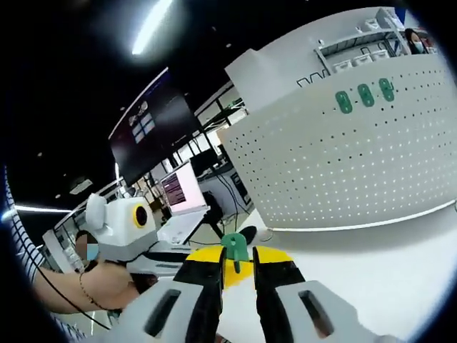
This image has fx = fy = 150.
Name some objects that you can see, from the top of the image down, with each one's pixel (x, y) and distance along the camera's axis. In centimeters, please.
1. large black tv screen: [161, 121]; 55.8 cm
2. black computer monitor: [206, 159]; 298.5 cm
3. laptop: [184, 198]; 75.8 cm
4. black computer mouse: [249, 233]; 54.3 cm

